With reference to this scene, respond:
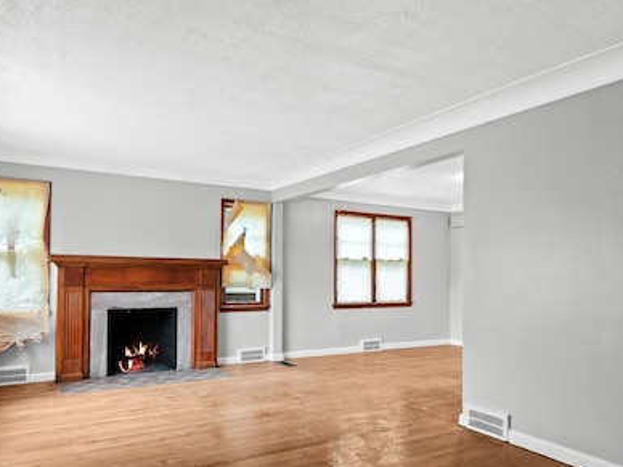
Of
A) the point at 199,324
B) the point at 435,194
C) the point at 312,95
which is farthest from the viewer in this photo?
the point at 435,194

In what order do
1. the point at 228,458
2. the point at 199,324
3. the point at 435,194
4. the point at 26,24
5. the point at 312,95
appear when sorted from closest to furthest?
the point at 26,24
the point at 228,458
the point at 312,95
the point at 199,324
the point at 435,194

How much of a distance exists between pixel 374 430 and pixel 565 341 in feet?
5.05

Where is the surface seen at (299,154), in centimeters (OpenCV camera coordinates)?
(-15, -87, 567)

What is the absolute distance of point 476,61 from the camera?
11.1 ft

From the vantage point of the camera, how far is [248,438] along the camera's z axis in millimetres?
3674

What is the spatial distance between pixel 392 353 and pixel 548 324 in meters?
4.37

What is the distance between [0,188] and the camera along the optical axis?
5259 millimetres

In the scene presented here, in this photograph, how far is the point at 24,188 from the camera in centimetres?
539

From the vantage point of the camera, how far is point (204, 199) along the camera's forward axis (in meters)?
6.66

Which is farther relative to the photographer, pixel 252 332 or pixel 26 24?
pixel 252 332

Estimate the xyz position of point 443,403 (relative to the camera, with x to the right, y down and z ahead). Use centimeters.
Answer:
(126, 164, 487)

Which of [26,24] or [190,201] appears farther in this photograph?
[190,201]

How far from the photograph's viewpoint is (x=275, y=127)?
15.4 feet

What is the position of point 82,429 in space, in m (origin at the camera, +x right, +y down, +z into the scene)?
(-1.82, 1.56, 3.78)

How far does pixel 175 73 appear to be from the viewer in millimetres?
3455

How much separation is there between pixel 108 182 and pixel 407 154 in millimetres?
3535

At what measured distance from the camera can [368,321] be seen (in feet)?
26.4

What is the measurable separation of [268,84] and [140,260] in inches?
124

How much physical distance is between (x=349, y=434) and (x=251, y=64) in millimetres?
2795

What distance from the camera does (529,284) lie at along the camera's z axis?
3780mm

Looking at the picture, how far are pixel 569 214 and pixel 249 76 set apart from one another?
237 centimetres

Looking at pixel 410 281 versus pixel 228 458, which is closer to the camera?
pixel 228 458
